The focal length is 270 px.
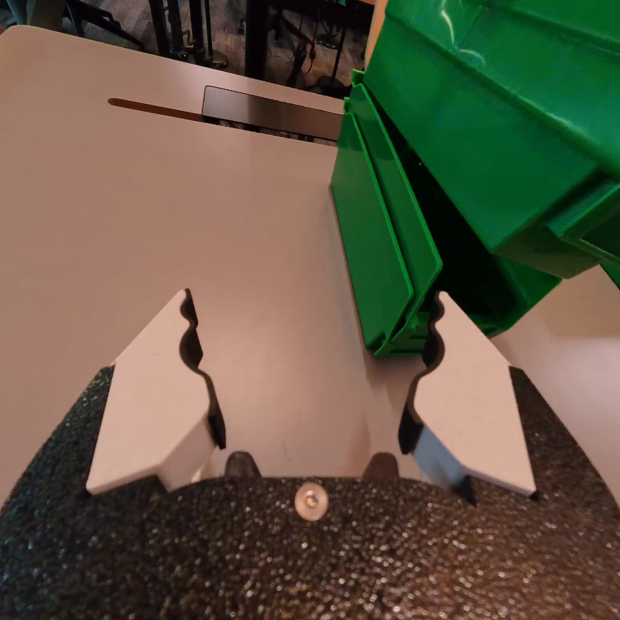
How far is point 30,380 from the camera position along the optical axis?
19.8 centimetres

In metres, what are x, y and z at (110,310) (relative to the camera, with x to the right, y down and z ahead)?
(-0.170, 0.001, 0.237)

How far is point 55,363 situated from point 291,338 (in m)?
0.18

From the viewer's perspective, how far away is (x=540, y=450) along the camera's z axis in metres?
0.06

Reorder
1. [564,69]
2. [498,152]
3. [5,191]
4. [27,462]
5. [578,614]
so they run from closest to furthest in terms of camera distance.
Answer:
[578,614] < [564,69] < [498,152] < [27,462] < [5,191]

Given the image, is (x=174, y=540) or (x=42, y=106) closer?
(x=174, y=540)

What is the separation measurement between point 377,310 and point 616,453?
305mm

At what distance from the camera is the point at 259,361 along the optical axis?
24.4cm

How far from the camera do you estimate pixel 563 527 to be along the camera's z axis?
49 mm

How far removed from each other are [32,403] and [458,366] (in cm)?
26.5

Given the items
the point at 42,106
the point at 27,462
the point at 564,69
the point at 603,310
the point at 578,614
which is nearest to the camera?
the point at 578,614

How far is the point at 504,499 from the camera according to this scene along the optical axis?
0.05 m

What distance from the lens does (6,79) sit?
0.36 metres

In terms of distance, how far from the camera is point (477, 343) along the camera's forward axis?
0.09 metres

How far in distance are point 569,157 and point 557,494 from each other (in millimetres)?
117

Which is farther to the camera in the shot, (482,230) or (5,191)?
(5,191)

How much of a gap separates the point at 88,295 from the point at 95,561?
0.26m

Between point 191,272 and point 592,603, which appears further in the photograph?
point 191,272

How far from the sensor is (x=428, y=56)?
0.19m

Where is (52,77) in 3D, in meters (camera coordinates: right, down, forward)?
(-0.347, -0.313, 0.380)

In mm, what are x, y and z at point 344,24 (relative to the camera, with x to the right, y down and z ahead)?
(164, -1346, 1312)

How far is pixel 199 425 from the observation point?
6.7 cm

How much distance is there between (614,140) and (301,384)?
0.22 m
